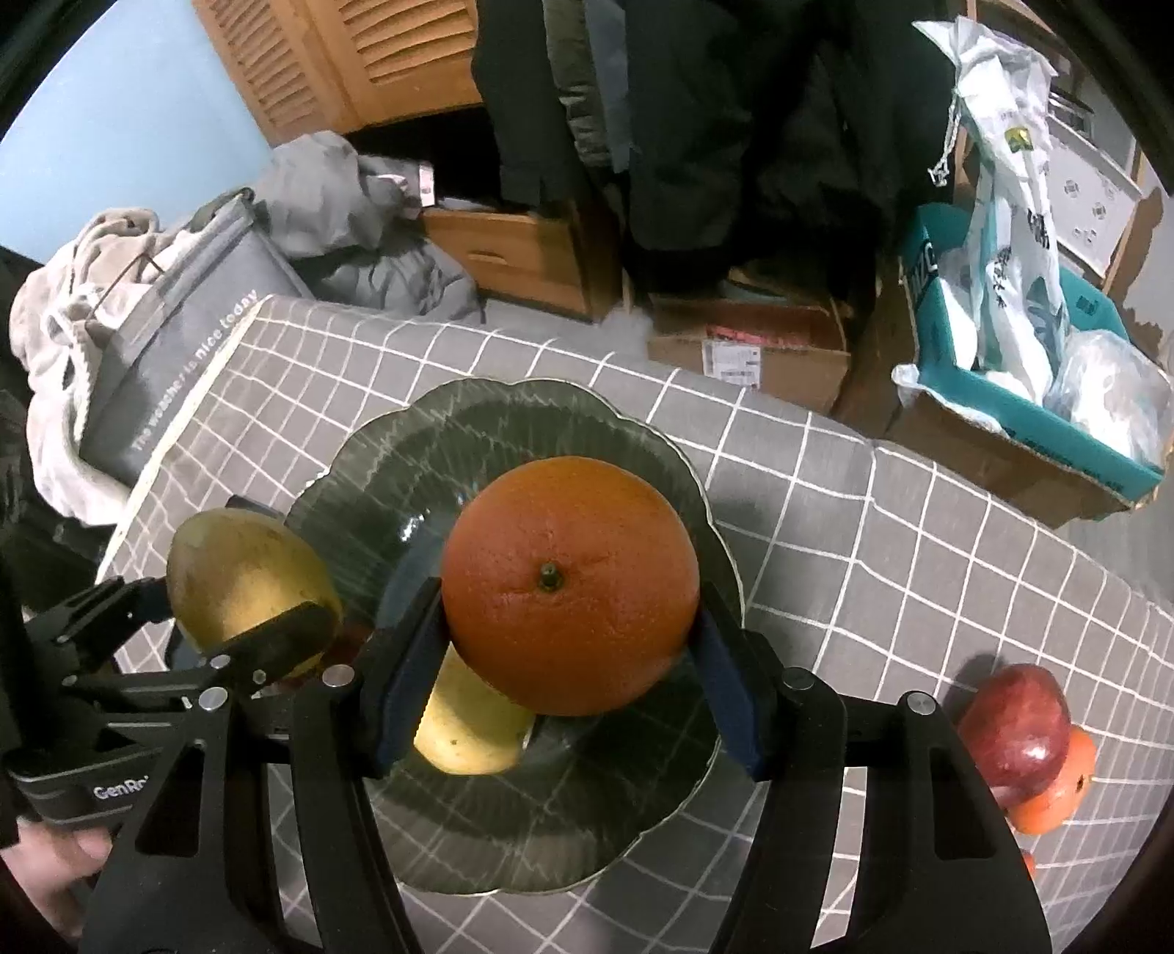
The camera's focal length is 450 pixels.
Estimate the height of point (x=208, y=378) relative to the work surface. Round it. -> Its height is 3 cm.
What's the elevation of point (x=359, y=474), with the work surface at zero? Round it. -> It's 2 cm up.
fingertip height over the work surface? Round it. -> The drop is 7 cm.
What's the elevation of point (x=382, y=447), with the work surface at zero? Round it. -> It's 2 cm up.
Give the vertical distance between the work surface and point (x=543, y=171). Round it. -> Its height is 0 cm.
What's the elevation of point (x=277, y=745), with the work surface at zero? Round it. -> It's 14 cm up.
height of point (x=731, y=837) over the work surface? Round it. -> Its height is 0 cm.
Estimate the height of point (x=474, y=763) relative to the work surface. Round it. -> Its height is 3 cm.
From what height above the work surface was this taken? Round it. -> The camera is at 20 cm.
